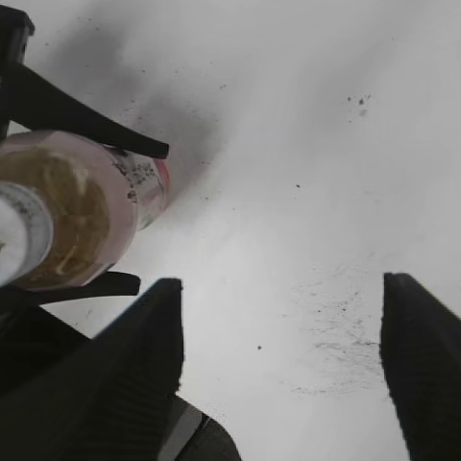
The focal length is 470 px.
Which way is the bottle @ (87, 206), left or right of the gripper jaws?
left
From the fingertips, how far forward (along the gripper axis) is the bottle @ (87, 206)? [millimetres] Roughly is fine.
79mm
